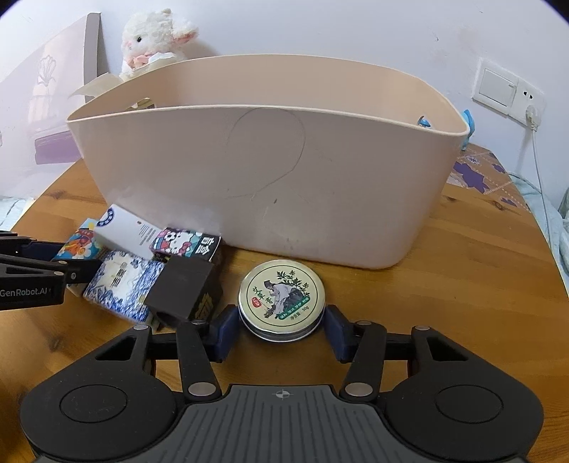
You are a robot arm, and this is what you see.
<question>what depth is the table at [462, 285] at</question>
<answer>It's roughly 18.1 cm from the lens.</answer>
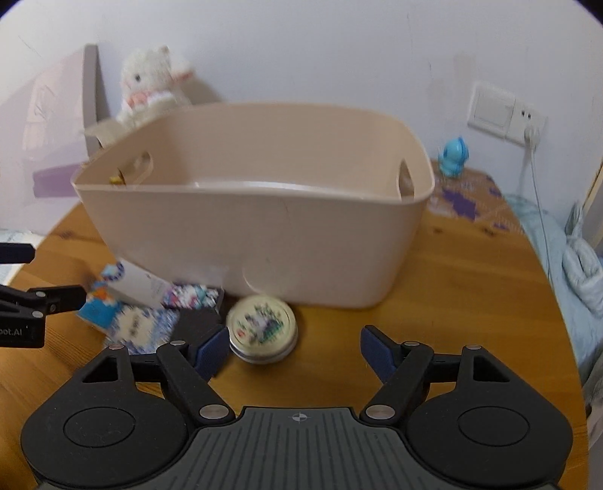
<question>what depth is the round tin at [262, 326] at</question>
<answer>It's roughly 19.9 cm from the lens.</answer>
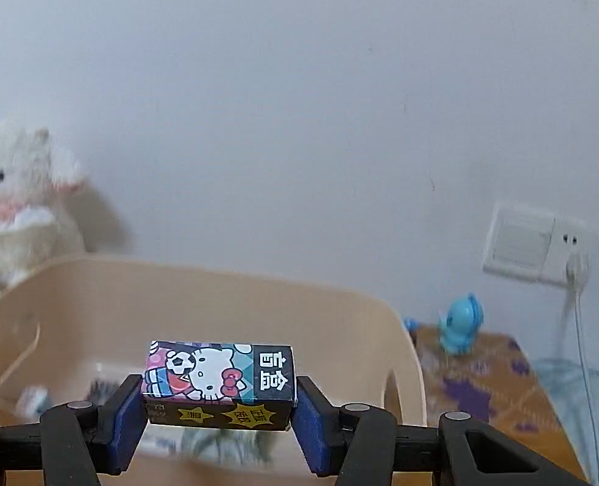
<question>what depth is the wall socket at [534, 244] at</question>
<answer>It's roughly 53.8 cm from the lens.</answer>
